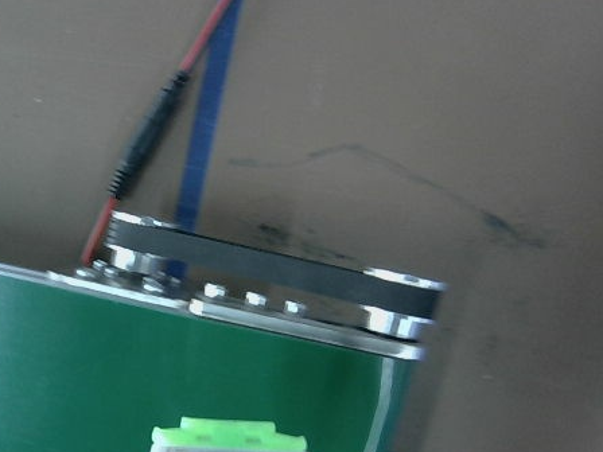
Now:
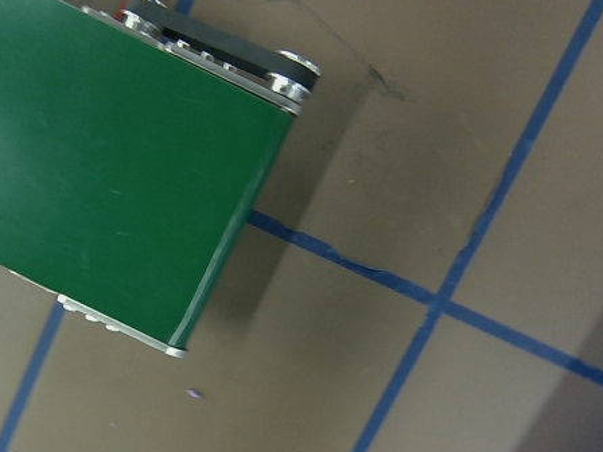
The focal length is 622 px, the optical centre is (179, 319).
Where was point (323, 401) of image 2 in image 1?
out of view
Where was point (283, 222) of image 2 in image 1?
out of view
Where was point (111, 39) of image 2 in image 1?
[105, 317]
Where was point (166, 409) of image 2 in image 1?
out of view
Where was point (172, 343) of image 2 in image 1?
out of view
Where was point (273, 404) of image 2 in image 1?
out of view
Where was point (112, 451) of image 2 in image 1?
out of view
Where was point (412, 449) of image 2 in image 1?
out of view
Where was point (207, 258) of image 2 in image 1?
out of view
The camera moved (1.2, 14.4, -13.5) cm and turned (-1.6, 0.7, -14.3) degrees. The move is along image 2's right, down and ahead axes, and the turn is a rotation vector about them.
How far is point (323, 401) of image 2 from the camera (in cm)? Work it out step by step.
Same point in image 1: out of view, so can't triangulate
Depth by eye ≈ 44.7 cm
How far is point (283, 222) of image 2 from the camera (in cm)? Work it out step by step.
Same point in image 1: out of view, so can't triangulate
Depth by eye ≈ 42.6 cm
